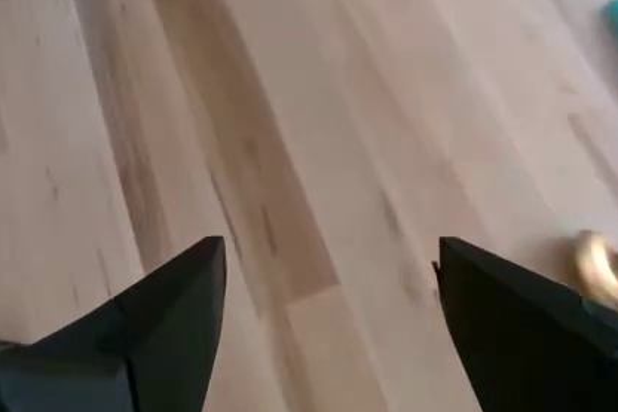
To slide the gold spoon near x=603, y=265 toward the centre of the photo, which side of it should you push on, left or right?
Right

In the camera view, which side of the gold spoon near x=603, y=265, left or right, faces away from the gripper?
Right

